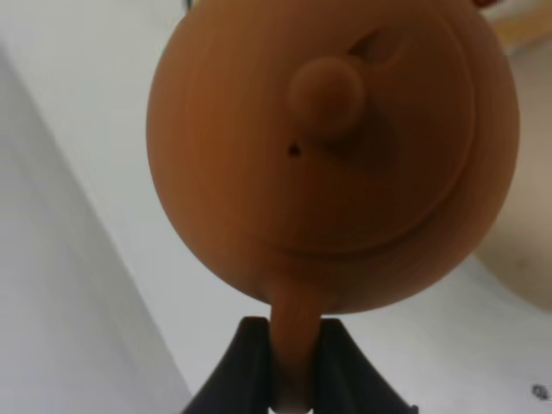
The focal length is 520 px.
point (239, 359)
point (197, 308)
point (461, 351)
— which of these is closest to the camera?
point (239, 359)

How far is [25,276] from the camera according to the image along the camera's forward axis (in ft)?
1.27

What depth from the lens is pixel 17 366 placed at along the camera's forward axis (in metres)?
0.37

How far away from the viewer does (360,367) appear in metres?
0.08

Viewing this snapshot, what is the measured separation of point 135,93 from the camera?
0.33m

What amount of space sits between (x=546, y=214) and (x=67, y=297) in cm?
33.1

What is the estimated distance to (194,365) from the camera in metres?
0.39

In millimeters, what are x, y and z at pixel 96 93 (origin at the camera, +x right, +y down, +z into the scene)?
(-118, -73, 350)

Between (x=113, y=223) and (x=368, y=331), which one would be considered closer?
(x=368, y=331)

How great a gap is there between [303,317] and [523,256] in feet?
0.49

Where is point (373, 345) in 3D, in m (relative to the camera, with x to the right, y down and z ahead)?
(0.054, 0.077, 0.286)

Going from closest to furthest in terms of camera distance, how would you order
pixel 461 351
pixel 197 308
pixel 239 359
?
pixel 239 359 < pixel 461 351 < pixel 197 308

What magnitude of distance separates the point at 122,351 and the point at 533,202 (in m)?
0.32

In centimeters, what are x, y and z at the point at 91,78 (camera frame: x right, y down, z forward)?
(-12.0, -8.3, 34.7)

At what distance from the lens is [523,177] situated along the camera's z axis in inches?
7.83

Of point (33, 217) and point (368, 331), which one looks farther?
point (33, 217)

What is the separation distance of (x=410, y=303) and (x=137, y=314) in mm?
231

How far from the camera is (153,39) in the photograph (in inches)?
11.64

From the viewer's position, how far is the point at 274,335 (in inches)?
3.86

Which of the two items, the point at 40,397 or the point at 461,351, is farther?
the point at 40,397

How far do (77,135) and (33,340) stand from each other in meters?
0.15

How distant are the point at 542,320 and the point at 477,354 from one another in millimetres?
39

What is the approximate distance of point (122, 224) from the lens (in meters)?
0.39
